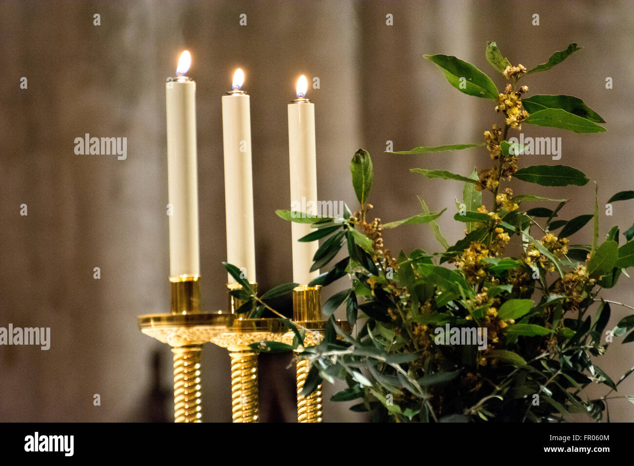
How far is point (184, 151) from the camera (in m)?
2.728
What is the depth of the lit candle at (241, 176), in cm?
278.3
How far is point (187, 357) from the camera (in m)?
2.704
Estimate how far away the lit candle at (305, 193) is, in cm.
277.9
